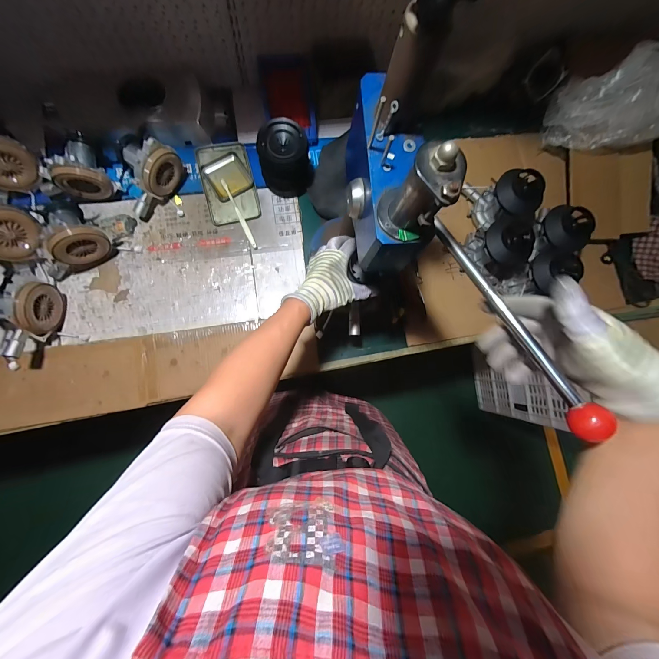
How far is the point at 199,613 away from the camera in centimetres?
13.8

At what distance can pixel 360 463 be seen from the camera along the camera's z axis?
0.36 meters

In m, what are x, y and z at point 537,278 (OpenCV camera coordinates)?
(0.454, -0.112, 0.627)

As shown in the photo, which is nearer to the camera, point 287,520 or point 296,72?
point 287,520

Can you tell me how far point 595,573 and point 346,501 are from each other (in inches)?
9.89

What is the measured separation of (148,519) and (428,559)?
183mm

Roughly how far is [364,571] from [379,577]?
0.01 m

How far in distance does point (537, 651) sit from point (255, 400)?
0.28m

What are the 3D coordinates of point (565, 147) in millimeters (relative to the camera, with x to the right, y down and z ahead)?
(621, -477, 754)

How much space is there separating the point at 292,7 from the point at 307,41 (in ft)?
0.19

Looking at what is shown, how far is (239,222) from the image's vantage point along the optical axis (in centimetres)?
67.5

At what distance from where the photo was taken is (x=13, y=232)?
1.828 feet

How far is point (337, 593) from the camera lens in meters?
0.16

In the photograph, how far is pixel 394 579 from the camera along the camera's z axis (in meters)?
0.17

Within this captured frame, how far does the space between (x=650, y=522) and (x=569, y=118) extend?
877 mm

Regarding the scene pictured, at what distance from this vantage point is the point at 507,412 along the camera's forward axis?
120.8 centimetres

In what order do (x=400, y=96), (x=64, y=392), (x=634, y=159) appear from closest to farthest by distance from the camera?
(x=400, y=96), (x=64, y=392), (x=634, y=159)

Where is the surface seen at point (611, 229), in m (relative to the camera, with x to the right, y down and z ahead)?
(0.748, -0.265, 0.761)

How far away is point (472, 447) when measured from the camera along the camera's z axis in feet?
4.52

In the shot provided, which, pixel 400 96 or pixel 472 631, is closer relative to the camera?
pixel 472 631

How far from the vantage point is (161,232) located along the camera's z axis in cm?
66.6

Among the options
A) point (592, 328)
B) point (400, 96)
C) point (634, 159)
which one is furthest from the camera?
point (634, 159)
